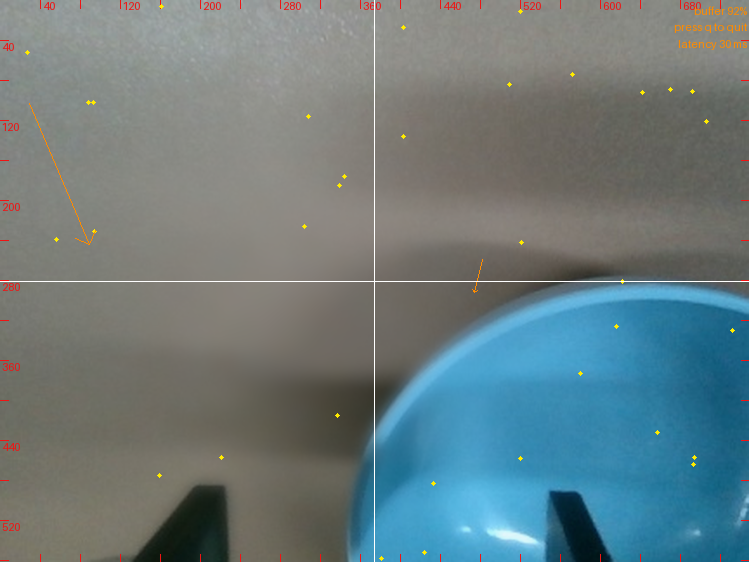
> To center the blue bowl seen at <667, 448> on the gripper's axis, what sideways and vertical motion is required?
right 84 millimetres, up 8 millimetres
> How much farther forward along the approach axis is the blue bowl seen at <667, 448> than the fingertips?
43 millimetres
